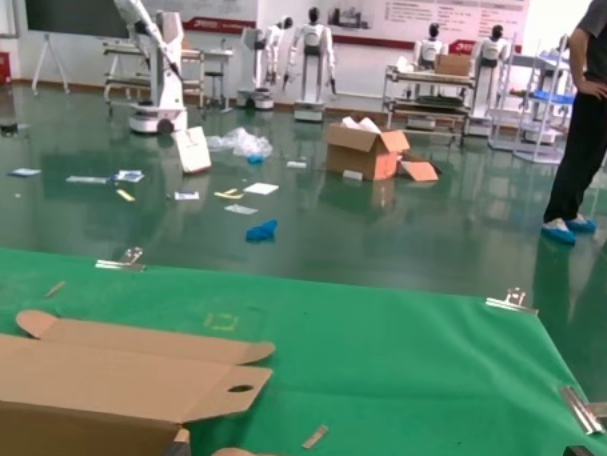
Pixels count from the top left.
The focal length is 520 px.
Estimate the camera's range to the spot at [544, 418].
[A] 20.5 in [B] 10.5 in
[A]

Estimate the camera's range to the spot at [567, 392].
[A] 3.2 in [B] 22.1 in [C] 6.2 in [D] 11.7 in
[B]

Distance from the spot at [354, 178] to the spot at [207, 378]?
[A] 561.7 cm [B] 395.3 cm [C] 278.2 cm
[B]

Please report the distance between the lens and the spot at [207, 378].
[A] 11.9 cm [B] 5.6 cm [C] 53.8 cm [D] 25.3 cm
[C]

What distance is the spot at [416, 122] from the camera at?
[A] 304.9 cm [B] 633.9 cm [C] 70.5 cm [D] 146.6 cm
[B]

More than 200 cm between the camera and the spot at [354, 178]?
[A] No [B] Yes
[B]

